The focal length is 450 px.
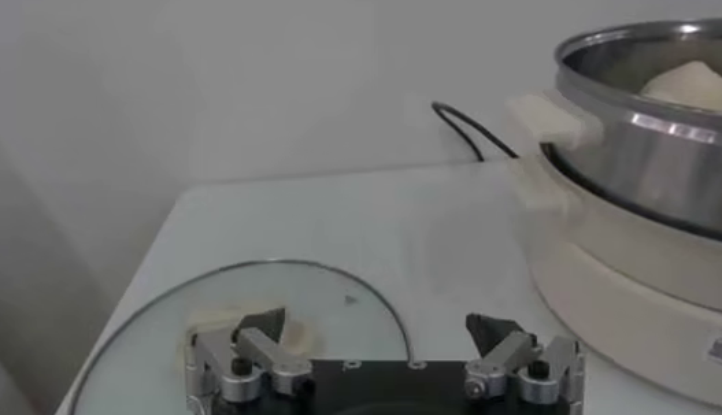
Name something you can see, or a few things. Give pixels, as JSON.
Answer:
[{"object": "glass lid", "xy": [215, 295]}]

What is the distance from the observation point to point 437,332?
41.7cm

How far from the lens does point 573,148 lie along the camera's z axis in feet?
1.047

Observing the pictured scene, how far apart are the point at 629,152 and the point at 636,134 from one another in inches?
0.52

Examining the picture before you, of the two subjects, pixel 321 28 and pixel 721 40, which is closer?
pixel 721 40

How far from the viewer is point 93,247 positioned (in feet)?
2.328

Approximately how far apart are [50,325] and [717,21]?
3.388ft

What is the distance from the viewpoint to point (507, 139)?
68.4 cm

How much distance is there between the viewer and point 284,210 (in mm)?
601

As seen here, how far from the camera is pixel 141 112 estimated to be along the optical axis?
2.000ft

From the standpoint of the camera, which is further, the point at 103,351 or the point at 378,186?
the point at 378,186

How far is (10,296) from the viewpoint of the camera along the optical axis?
0.745 m

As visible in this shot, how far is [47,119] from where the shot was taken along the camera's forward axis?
60.1 cm

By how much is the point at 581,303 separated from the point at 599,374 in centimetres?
5.9

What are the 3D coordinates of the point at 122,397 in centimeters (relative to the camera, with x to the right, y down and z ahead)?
(-19.3, 15.4, 35.8)

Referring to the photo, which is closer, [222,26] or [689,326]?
[689,326]

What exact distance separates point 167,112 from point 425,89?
0.357 metres

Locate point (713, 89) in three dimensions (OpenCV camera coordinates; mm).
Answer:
(293, -98, 377)
